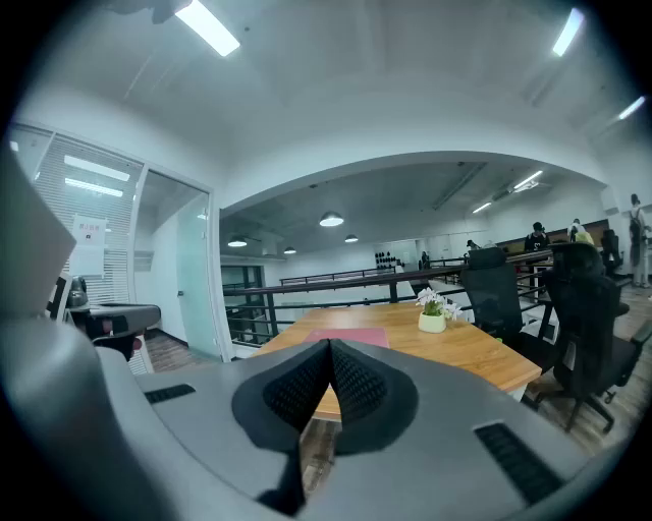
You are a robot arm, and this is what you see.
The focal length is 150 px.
How far is pixel (210, 296) from me, looking through this camera (centimeters)? Roughly is fine.
Answer:
167 cm
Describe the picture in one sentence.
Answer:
A robot gripper faces a wooden table with a pink flat item and a small potted plant with white flowers, in a bright office with black chairs, railings and some people in the background.
Looking at this photo, what's the depth of pixel (316, 124) (centimeters)? Roughly is fine.
Answer:
158 cm
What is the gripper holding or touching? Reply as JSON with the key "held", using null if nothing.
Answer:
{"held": null}
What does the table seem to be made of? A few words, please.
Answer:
Light brown wood
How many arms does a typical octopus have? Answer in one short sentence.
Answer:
A typical octopus has eight arms.
Pixel (323, 220) vs the desk mat located at (348, 335), which is nearer the lens?
Answer:
the desk mat located at (348, 335)
